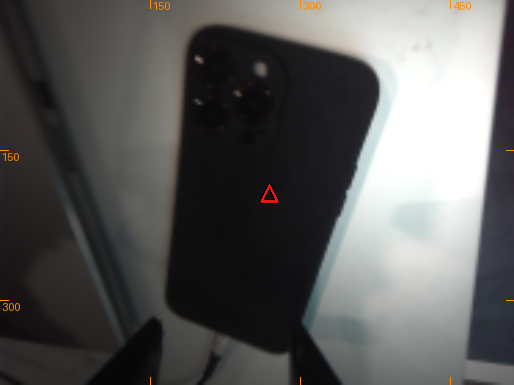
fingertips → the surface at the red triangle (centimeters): 8.4
